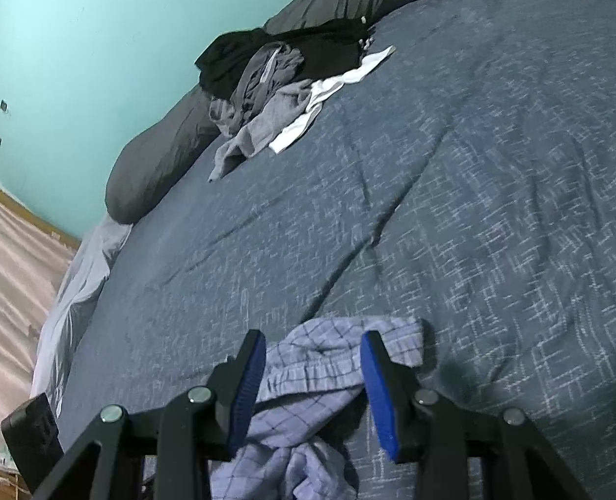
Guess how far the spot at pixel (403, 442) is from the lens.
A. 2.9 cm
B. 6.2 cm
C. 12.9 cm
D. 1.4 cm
B. 6.2 cm
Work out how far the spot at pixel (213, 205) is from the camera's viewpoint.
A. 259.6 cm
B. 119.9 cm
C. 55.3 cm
C. 55.3 cm
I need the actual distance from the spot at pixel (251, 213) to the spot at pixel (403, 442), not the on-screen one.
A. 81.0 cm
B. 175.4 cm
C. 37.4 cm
C. 37.4 cm
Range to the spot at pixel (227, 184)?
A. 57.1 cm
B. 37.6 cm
A. 57.1 cm
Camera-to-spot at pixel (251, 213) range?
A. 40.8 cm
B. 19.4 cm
A. 40.8 cm
